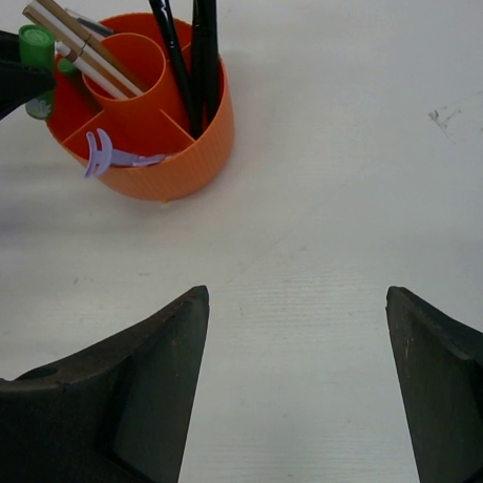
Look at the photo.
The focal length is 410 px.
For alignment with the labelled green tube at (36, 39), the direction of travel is left.
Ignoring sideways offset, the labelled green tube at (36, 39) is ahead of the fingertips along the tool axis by 19 centimeters.
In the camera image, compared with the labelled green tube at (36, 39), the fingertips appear lower.
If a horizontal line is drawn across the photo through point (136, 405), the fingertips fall above it.
